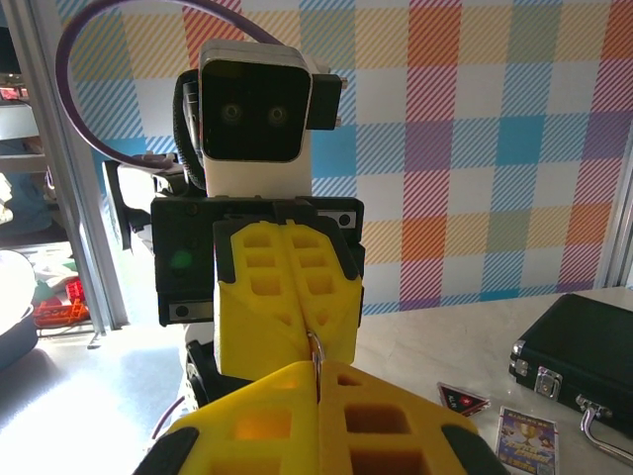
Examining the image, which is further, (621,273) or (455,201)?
(621,273)

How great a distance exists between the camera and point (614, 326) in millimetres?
535

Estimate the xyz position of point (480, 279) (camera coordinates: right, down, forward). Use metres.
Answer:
(0.345, 0.083, 0.795)

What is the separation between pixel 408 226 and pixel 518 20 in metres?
0.383

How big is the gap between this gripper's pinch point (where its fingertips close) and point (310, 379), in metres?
0.013

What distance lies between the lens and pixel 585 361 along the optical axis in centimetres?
47.1

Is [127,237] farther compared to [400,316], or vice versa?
[400,316]

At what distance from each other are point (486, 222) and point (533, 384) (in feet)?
1.103

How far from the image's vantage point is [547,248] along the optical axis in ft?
2.592

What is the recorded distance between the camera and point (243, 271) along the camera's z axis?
13.0 centimetres

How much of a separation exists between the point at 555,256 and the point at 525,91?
1.137ft

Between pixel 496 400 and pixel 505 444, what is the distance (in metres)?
0.091

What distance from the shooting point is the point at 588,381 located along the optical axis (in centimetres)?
45.2

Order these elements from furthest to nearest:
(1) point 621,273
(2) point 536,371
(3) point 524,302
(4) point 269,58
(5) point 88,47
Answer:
(1) point 621,273 → (3) point 524,302 → (5) point 88,47 → (2) point 536,371 → (4) point 269,58

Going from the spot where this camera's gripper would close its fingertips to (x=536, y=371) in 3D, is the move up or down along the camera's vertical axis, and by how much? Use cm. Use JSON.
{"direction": "down", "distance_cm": 13.5}

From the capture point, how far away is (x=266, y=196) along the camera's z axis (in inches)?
7.54

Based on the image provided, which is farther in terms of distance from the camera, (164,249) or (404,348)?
(404,348)

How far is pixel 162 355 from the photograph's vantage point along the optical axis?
24.77 inches

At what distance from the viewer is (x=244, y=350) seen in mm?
122

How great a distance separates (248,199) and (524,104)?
2.238 feet

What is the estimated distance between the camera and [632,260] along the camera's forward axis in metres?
0.788

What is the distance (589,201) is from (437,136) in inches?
14.12

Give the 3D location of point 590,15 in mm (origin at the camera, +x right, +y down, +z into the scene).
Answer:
(464, -372, 642)

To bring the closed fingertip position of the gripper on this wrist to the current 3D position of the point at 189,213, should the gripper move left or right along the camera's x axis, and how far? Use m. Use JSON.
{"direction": "left", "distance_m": 0.053}

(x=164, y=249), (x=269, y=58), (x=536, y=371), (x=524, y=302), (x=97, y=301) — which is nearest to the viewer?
(x=269, y=58)

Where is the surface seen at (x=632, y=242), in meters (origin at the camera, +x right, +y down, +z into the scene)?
(0.648, 0.008, 0.778)

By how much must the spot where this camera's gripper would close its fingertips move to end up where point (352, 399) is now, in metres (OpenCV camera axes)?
(0.006, -0.005, -0.021)
